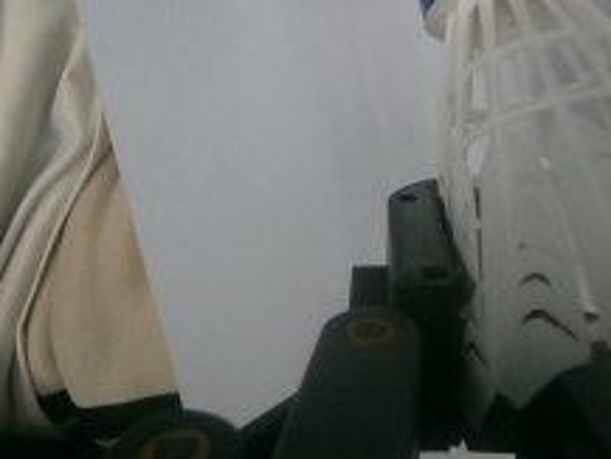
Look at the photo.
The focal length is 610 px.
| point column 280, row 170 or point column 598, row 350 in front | point column 598, row 350 |
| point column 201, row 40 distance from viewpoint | 18 centimetres |
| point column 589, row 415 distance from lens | 6 centimetres |
